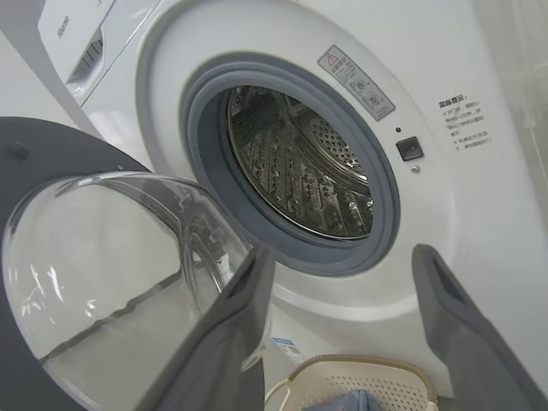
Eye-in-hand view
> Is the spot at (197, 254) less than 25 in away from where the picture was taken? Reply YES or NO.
YES.
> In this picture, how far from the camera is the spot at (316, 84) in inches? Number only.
13.3
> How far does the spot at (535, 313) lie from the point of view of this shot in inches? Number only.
12.7
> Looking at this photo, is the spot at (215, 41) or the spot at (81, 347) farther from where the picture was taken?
spot at (215, 41)
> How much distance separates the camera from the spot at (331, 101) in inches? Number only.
13.3
